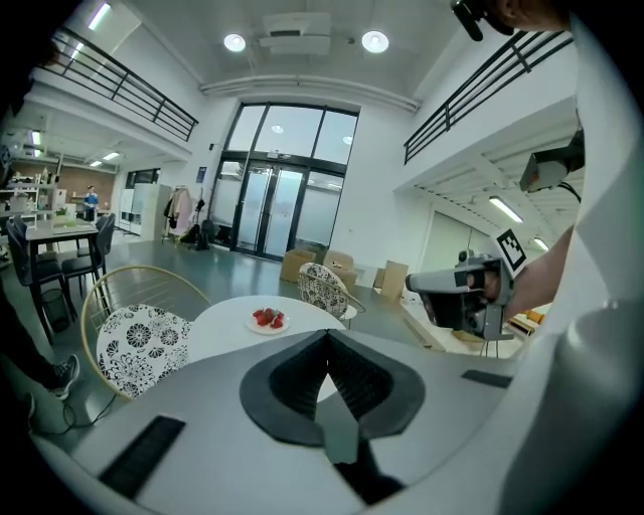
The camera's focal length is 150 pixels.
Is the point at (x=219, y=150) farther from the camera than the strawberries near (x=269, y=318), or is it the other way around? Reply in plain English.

I think the point at (x=219, y=150).

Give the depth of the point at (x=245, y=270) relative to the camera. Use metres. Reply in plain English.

It's about 2.91 m away.

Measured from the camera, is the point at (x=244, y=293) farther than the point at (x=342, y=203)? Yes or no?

no

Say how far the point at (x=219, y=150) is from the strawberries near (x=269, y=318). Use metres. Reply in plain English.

Around 4.95 m, point to point.

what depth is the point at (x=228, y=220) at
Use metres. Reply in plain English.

That's 3.71 m.

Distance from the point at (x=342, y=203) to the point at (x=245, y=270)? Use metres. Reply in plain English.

My estimate is 2.60 m.

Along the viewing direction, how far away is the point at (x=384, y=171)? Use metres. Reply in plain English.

Roughly 3.26 m from the viewpoint.

